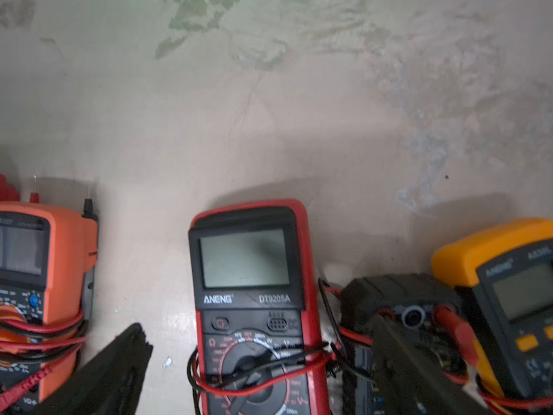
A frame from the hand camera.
Ignoring sideways offset, the orange multimeter @ 35,242 is ahead of the fingertips along the tool axis by 3.3 inches.
The side of the gripper that the orange multimeter @ 35,242 is on is the left.
